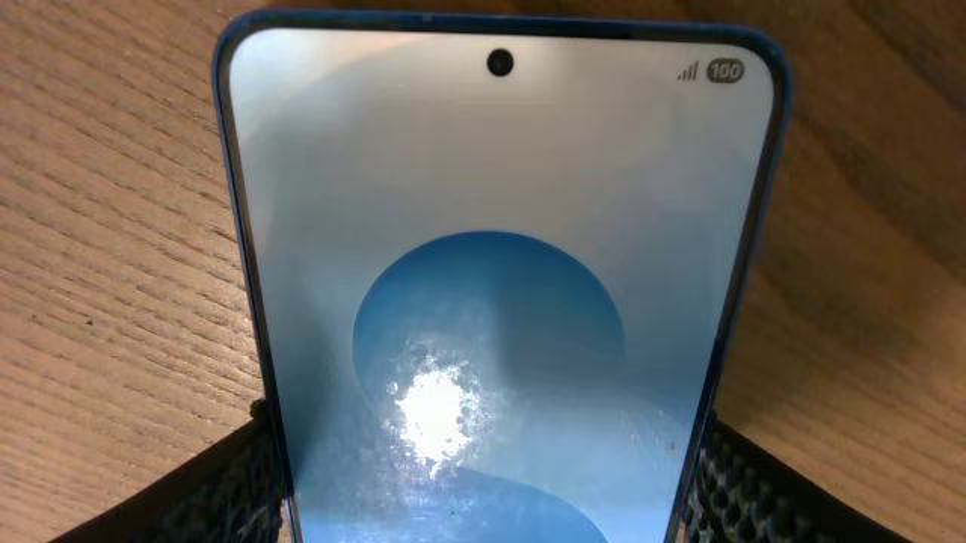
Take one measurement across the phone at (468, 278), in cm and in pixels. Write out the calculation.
Real span ≈ 7.4 cm
Edge pixels: (246, 275), (741, 283)
Span in the image = √((741 − 246)² + (283 − 275)²) = 495 px
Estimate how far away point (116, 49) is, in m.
0.071
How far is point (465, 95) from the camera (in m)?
0.061
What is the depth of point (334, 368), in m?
0.078
